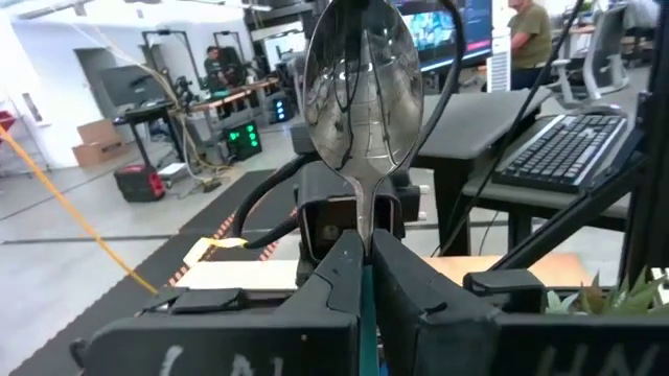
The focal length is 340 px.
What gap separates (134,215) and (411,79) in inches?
159.96

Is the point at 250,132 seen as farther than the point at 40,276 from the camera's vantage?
Yes

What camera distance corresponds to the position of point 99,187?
15.742 feet

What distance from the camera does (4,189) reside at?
5042mm

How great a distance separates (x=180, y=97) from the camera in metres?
4.521

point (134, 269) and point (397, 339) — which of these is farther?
point (134, 269)

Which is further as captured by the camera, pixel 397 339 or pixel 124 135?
pixel 124 135

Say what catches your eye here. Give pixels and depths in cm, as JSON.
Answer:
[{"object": "spoon", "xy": [360, 94], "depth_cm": 10.6}]

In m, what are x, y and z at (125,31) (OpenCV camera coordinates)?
(-3.158, -2.384, 5.006)

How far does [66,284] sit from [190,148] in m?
2.381

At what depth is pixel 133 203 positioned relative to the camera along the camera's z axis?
3.913 metres

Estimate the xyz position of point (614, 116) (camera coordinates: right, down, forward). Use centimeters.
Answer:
(67.1, -18.1, 81.1)

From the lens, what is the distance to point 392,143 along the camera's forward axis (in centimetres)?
10.9

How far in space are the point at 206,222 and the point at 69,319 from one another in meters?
1.164

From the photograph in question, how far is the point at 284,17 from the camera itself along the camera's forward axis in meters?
5.247

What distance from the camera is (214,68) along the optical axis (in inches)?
199.92

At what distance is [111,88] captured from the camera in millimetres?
3979

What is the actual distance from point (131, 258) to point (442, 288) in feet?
10.314
